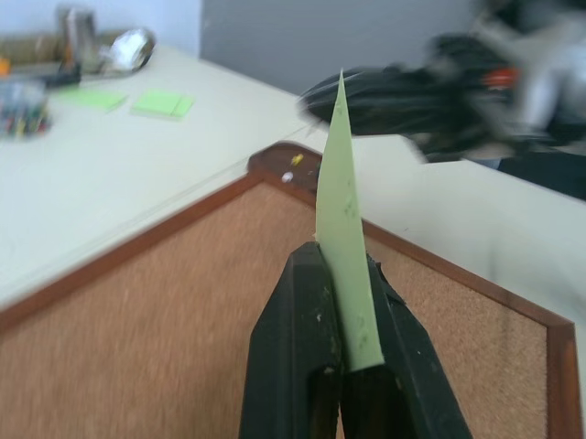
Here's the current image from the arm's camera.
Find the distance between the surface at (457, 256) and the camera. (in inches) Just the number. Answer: 13.2
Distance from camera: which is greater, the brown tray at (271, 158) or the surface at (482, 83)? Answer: brown tray at (271, 158)
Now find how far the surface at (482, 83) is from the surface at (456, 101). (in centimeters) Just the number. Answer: 1.4
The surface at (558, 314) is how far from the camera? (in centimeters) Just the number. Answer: 30.0
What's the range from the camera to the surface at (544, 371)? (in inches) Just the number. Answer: 9.4
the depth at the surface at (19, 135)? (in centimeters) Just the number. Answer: 33.9
